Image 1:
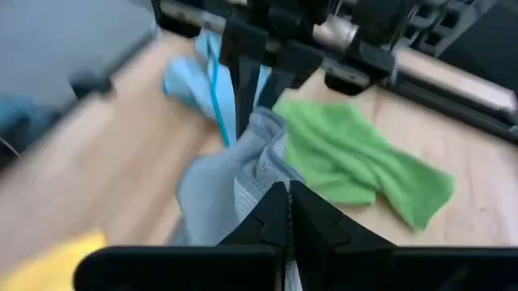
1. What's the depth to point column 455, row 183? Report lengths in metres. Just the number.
0.431
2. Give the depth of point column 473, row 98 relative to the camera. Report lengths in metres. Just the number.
0.544
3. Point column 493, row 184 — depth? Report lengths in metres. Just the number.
0.445
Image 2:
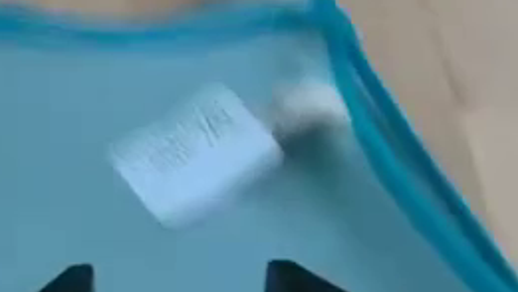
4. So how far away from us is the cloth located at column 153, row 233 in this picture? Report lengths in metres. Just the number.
0.204
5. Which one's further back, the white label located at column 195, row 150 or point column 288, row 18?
point column 288, row 18
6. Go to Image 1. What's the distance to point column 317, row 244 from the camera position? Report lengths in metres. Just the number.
0.067
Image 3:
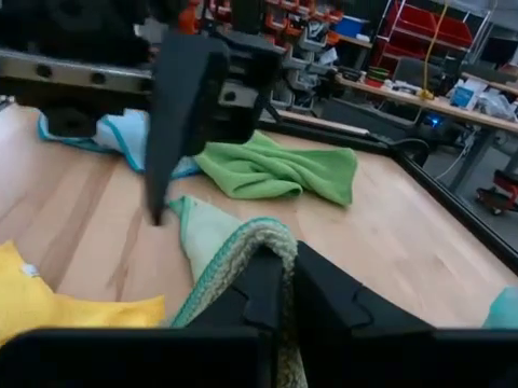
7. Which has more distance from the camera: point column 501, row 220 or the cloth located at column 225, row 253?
point column 501, row 220
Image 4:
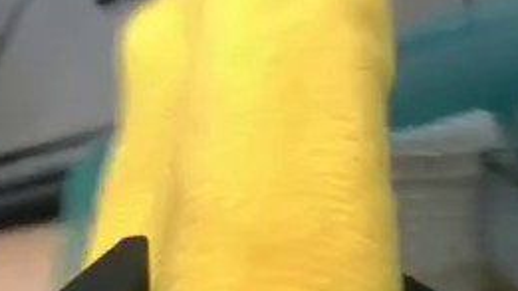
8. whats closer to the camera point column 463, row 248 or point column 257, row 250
point column 257, row 250
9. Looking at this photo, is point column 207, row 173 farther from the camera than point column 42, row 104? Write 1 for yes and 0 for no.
0
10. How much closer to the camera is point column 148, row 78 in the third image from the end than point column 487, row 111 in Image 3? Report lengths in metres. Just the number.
2.473
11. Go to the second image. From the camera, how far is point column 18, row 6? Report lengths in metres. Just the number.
0.274
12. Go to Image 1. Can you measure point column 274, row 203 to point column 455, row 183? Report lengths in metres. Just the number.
0.476
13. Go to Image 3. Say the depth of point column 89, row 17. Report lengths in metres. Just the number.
0.142
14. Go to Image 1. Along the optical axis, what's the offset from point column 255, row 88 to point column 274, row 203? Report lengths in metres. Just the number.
-0.101
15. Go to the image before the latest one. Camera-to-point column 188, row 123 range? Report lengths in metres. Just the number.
0.148
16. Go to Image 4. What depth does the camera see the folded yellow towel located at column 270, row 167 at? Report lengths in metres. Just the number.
0.085
